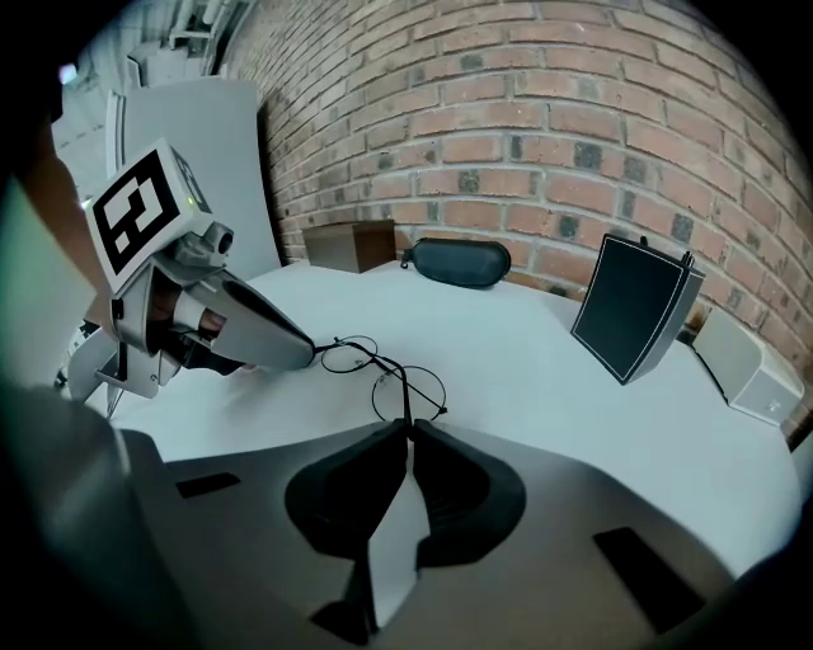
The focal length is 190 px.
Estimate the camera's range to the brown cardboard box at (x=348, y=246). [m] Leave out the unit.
0.353
